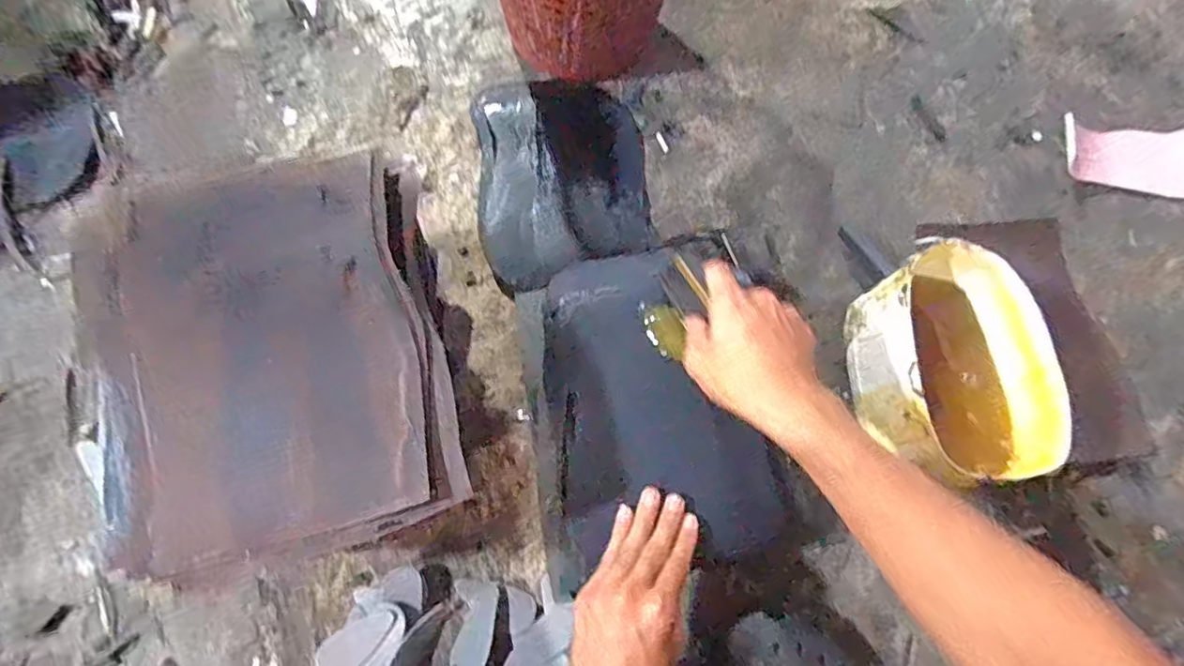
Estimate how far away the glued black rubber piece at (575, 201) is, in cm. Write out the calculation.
Edge pixels: (528, 80), (528, 292)
True span ≈ 23.9 cm
Apparent span = 292 - 80 = 212 px
Focal length ≈ 610 px
Distance = focal length · true span / apparent span = 610 · 23.9 / 212 = 68.8 cm
